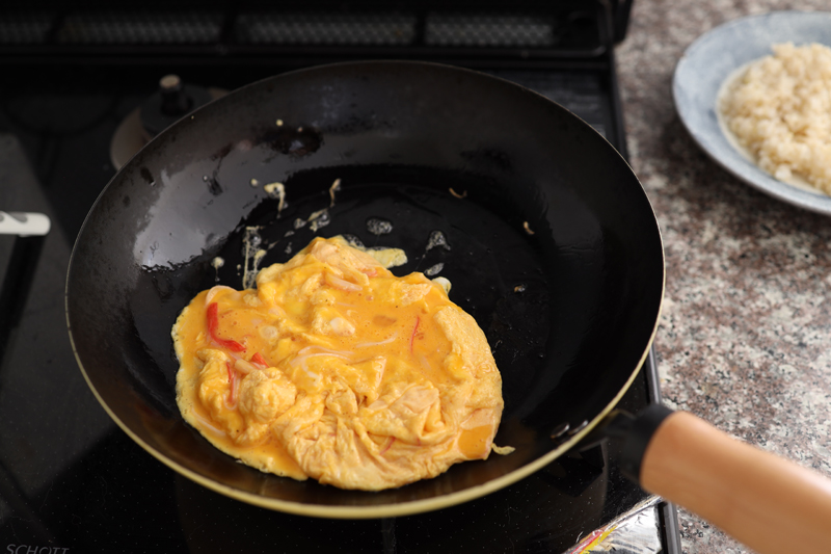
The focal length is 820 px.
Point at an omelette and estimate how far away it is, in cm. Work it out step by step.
Location: (338, 371)
Edge pixels: (176, 346), (500, 396)
Size in the image = sqrt((500 - 176)**2 + (396 - 346)**2) = 328 px
True size ~ 14.2 cm
Depth = focal length * true size / size in the image = 820 * 14.2 / 328 = 35.5 cm
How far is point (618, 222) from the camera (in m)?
0.385
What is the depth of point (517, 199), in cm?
42.4
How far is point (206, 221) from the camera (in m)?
0.412
